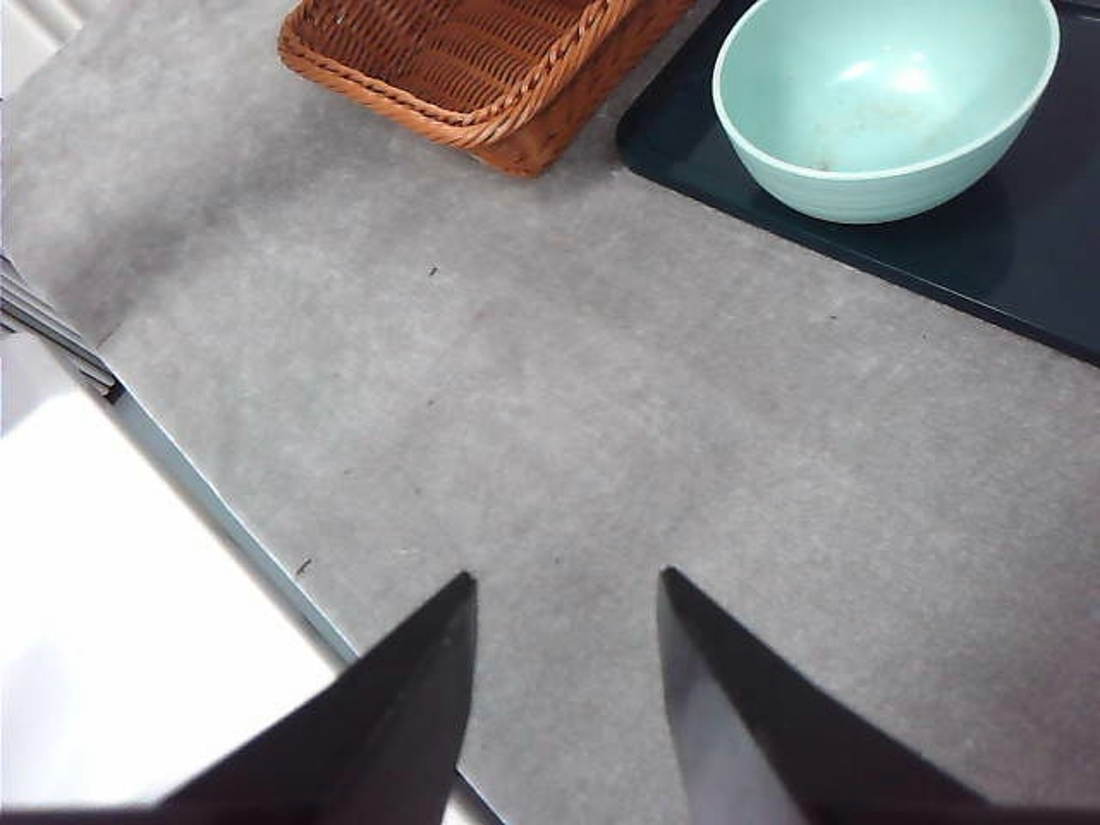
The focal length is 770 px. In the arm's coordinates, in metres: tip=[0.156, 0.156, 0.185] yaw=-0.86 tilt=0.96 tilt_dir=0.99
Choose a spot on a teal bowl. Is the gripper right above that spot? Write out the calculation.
Teal bowl: at (865, 110)
Spot straight below the gripper: (741, 743)
Offset right in the image ≈ 0.085 m
Offset up in the image ≈ 0.254 m
Image right, in the arm's axes = (cos(yaw), sin(yaw)) = (cos(-0.86), sin(-0.86)) = (0.652, -0.758)
Image up, in the arm's axes = (-sin(yaw), cos(yaw)) = (0.758, 0.652)
Move = offset right · image right + offset up · image up = 0.085 · (0.652, -0.758) + 0.254 · (0.758, 0.652) = (0.248, 0.101) m
New position = tip + move = (0.156, 0.156) + (0.248, 0.101) = (0.404, 0.257) m
Length of the move = √(0.248² + 0.101²) = 0.268 m
Lined up (within 0.02 m)? 0.268 ≥ 0.02, so no
